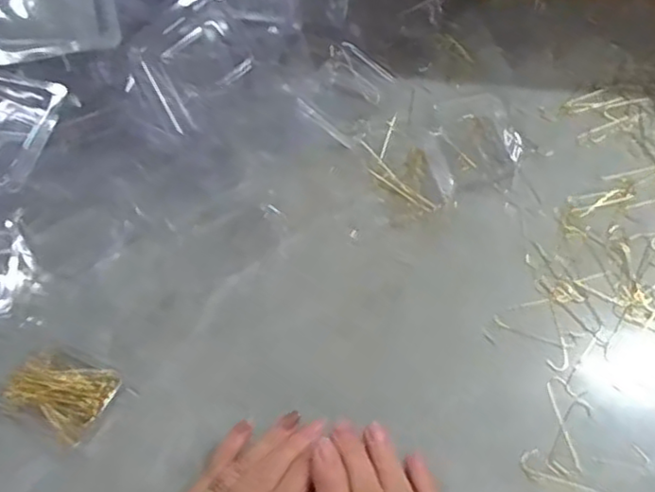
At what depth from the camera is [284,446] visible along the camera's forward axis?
393 millimetres

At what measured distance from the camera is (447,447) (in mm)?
422

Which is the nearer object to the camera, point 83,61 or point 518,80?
point 83,61

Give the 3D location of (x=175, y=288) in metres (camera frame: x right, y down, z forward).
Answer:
(-0.114, 0.032, 0.506)

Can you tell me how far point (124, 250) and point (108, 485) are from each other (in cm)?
17.6

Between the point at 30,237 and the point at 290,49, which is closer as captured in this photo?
the point at 30,237

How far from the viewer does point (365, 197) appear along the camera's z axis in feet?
1.75

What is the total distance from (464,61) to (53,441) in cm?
45.6

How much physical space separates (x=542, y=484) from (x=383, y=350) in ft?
0.44

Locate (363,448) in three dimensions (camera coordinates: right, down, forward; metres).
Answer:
(0.021, 0.119, 0.391)

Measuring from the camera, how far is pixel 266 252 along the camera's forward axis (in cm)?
51.7

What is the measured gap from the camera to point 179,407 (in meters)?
0.45

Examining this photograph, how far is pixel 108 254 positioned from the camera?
51.7 centimetres

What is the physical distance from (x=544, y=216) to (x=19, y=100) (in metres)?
0.41

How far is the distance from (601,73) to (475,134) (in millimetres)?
150

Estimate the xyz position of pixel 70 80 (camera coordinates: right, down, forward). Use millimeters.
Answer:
(-206, -133, 546)

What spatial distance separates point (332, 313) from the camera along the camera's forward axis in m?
0.49

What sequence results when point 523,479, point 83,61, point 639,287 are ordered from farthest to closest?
point 83,61 > point 639,287 > point 523,479

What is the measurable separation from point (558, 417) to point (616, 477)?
4.8cm

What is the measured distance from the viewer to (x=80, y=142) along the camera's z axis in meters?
0.56

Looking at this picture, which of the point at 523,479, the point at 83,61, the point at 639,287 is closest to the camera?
the point at 523,479

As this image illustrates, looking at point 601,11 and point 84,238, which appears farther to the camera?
point 601,11

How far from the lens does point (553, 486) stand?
40.7 cm
